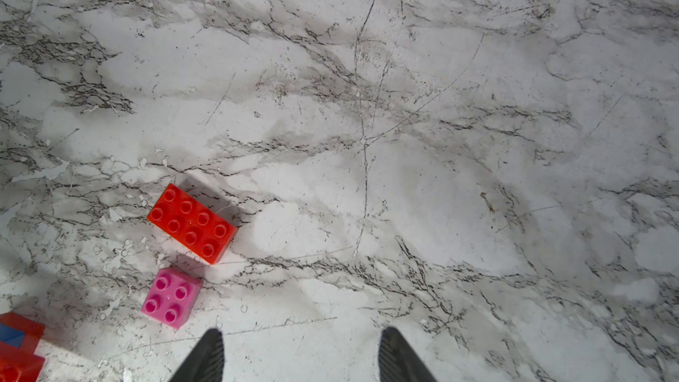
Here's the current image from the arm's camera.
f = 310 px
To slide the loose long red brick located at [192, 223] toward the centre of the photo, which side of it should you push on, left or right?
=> left
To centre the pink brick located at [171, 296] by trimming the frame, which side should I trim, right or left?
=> right
